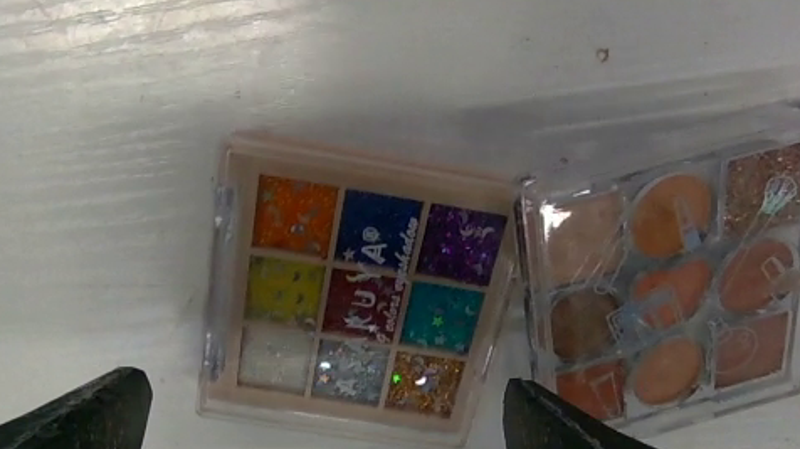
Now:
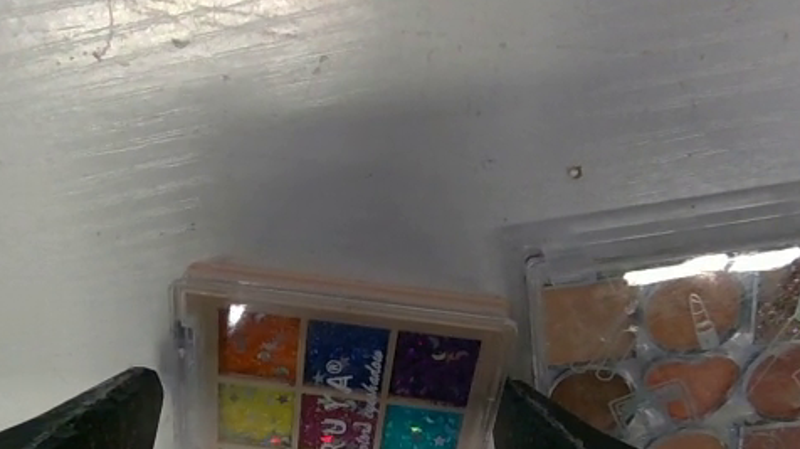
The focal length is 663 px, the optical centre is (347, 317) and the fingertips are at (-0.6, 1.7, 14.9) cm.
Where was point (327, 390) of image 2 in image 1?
[357, 265]
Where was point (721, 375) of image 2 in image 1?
[698, 277]
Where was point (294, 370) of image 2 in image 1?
[327, 244]
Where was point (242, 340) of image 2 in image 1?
[279, 211]
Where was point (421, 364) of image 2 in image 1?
[449, 239]
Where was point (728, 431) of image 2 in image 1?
[705, 332]
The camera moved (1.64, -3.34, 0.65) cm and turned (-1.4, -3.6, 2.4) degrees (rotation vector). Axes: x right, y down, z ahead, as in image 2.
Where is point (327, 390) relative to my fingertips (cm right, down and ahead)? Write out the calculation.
In image 1: (357, 265)
Lens distortion: small
Corrected for the turn = (357, 265) rotated by (1.4, 3.6, -2.4) degrees = (396, 247)
Shift in y = 247 - 390 = -143 px
Pixels from centre = 247 - 317 = -70 px
Depth = (focal length × move down - pixels from centre × move ahead) / shift = (663 × (-3.34) - (-70) × 0.65) / (-143) = (-2214.42 - (-45.5)) / (-143) = -2168.92 / (-143) = 15.2 cm
Right of the camera = (x - centre x) × depth / focal length = (327 - 347) × 15.2 / 663 = -0.5 cm
Down from the camera = (y - centre y) × depth / focal length = (390 - 317) × 15.2 / 663 = 1.7 cm
From the fingertips = (right, down, depth) - fingertips = (-0.5, 1.7, 15.2) - (-0.6, 1.7, 14.9) = (0.1, 0.0, 0.3) cm
If I closed now, would that point be between the fingertips? yes
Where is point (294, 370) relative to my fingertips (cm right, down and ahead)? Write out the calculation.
In image 1: (327, 244)
Lens distortion: small
Corrected for the turn = (327, 244) rotated by (1.4, 3.6, -2.4) degrees = (365, 228)
Shift in y = 228 - 370 = -142 px
Pixels from centre = 228 - 317 = -89 px
Depth = (focal length × move down - pixels from centre × move ahead) / shift = (663 × (-3.34) - (-89) × 0.65) / (-142) = (-2214.42 - (-57.85)) / (-142) = -2156.57 / (-142) = 15.2 cm
Right of the camera = (x - centre x) × depth / focal length = (294 - 347) × 15.2 / 663 = -1.2 cm
Down from the camera = (y - centre y) × depth / focal length = (370 - 317) × 15.2 / 663 = 1.2 cm
From the fingertips = (right, down, depth) - fingertips = (-1.2, 1.2, 15.2) - (-0.6, 1.7, 14.9) = (-0.6, -0.5, 0.3) cm
If I closed now, would that point be between the fingertips? yes
